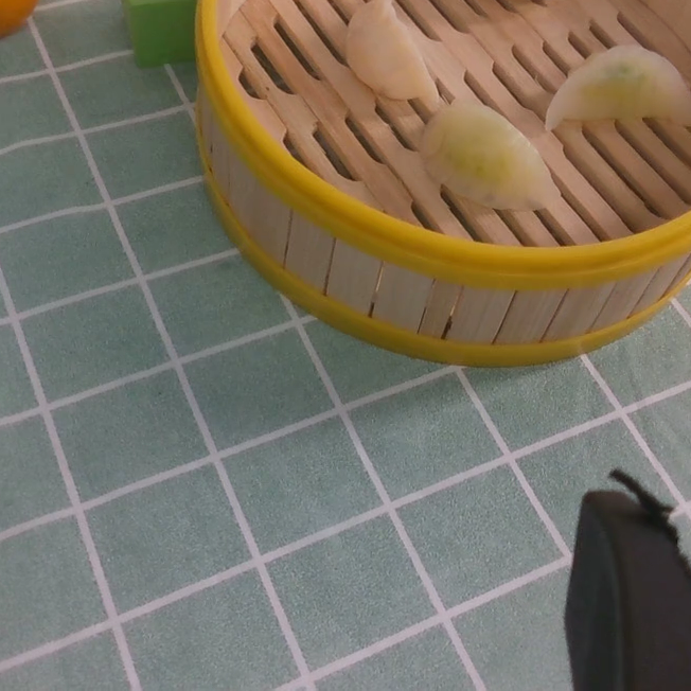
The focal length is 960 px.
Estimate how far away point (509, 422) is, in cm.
34.8
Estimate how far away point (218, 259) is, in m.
0.377
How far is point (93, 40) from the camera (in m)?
0.438
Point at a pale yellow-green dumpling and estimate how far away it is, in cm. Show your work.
Position in the image: (479, 154)
Endpoints: (426, 127), (559, 194)
Span in pixels = sqrt((559 - 426)^2 + (194 - 127)^2) = 149 px
Actual span: about 5.7 cm
Depth = focal length * actual span / span in pixels = 960 * 5.7 / 149 = 36.7 cm
